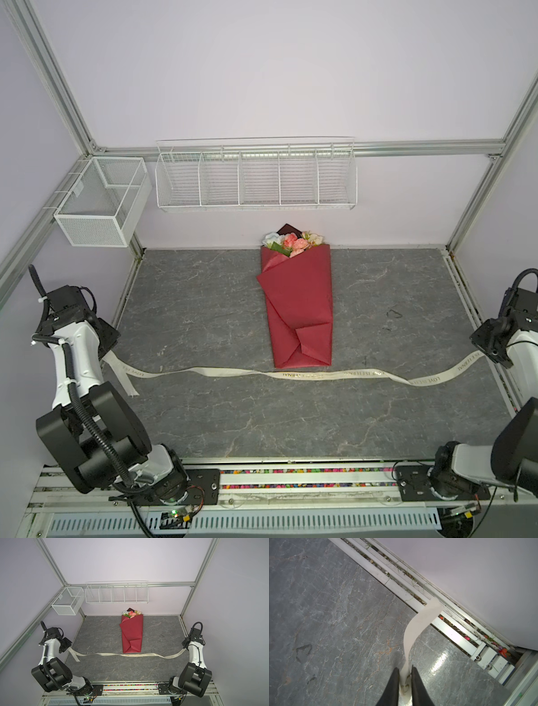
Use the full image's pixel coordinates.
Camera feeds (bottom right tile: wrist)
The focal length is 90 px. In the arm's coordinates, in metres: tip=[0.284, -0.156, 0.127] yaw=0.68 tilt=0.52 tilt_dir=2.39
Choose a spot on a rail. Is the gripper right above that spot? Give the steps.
Rail: at (392, 578)
Going straight down, the gripper lands at: (408, 645)
Error right in the picture ~ -0.037 m
Error up in the picture ~ 0.150 m
Picture right, in the arm's axes = (cos(yaw), sin(yaw)) = (cos(0.68), sin(0.68)) = (0.778, 0.629)
Picture up, in the arm's axes = (-sin(yaw), cos(yaw)) = (-0.629, 0.778)
Move = error right * picture right + error up * picture up = -0.037 * (0.778, 0.629) + 0.150 * (-0.629, 0.778) = (-0.123, 0.093) m
New position = tip + move = (0.284, -0.156) + (-0.123, 0.093) = (0.161, -0.063) m
Distance to move = sqrt((-0.123)**2 + 0.093**2) = 0.154 m
Lined up (within 0.02 m)? 0.154 >= 0.02, so no
